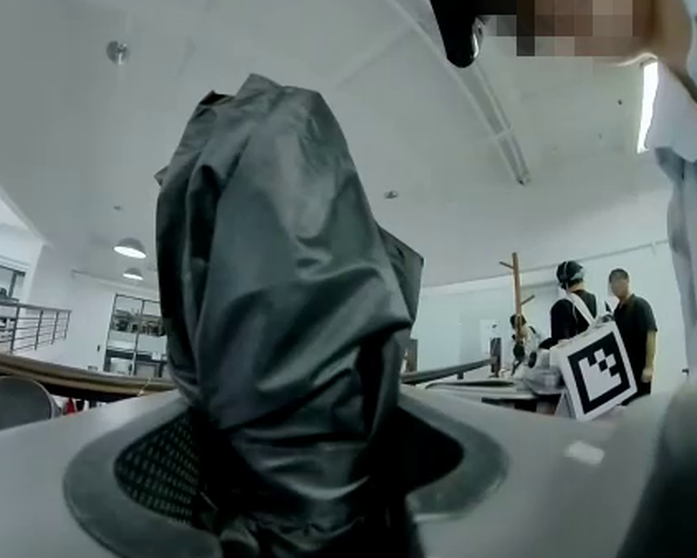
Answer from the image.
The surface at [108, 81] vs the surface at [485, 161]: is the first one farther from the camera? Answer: No
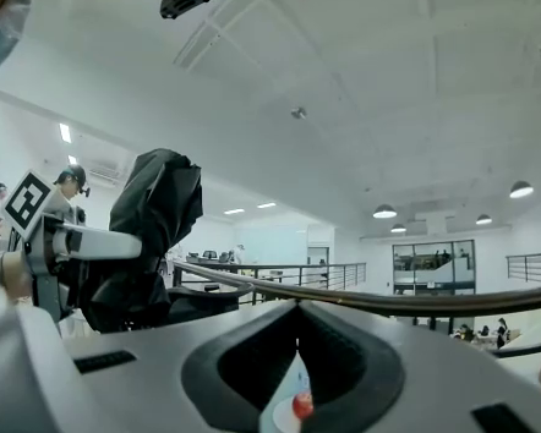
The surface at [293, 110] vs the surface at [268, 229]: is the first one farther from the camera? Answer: No
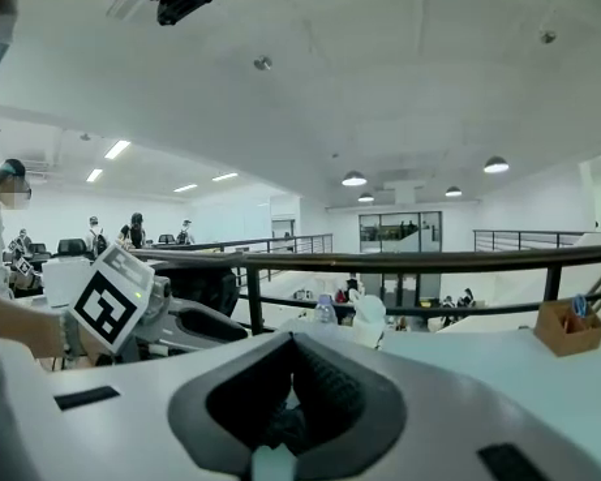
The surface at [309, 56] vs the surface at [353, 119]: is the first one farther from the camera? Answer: No
